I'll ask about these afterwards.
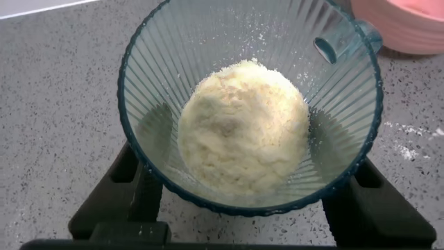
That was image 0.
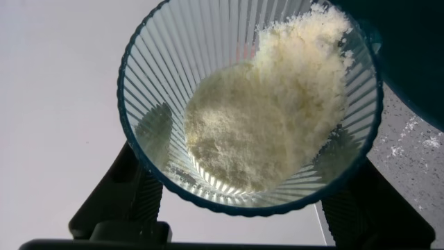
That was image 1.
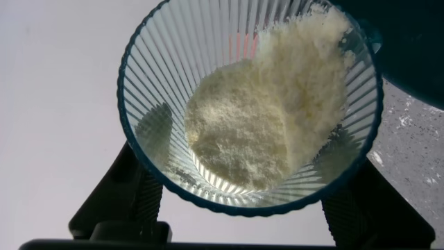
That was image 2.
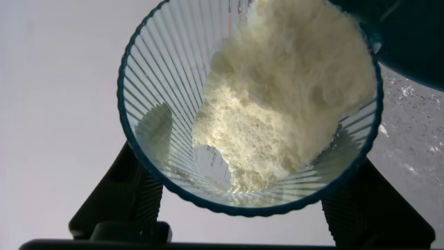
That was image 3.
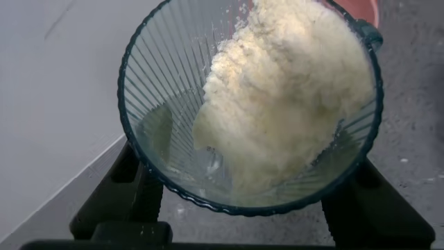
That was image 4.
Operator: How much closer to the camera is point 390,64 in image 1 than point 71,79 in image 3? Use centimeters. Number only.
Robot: 27.4
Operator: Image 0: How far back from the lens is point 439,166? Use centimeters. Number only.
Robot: 18.8
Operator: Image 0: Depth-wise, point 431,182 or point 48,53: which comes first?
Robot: point 431,182
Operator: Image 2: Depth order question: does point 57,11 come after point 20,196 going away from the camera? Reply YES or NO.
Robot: NO.
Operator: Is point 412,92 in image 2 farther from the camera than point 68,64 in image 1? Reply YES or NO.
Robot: NO.
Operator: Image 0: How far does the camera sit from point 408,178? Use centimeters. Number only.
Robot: 18.8
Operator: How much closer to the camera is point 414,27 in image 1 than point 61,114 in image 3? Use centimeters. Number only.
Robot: 29.2
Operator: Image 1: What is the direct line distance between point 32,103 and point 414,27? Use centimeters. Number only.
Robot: 49.0
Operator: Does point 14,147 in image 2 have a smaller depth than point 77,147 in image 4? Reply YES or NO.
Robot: YES.
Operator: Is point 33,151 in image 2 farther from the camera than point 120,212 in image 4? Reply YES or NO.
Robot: YES.
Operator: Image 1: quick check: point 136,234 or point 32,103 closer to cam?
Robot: point 136,234
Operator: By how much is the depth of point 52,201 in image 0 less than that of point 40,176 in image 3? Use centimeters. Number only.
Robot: 23.9
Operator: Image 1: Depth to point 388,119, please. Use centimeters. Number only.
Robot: 24.6
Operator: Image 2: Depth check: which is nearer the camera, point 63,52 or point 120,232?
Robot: point 120,232
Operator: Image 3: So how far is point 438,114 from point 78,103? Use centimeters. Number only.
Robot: 53.3
